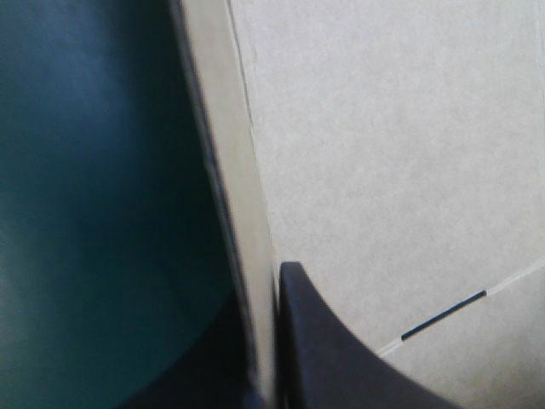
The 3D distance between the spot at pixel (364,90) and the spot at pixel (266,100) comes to 5.1cm.
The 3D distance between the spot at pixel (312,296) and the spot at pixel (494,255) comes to 18.7cm.
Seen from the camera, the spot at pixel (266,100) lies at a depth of 19.2cm.
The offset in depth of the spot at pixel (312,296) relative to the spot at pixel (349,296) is -11.9cm.
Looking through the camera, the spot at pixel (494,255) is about 24.0cm away.
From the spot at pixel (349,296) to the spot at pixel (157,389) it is 16.3cm.
